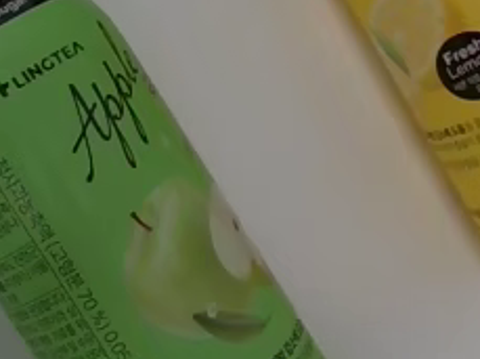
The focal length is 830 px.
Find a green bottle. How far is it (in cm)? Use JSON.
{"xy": [36, 131], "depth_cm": 18.0}
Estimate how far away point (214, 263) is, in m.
0.190
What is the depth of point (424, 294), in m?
0.288
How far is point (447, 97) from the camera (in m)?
0.256
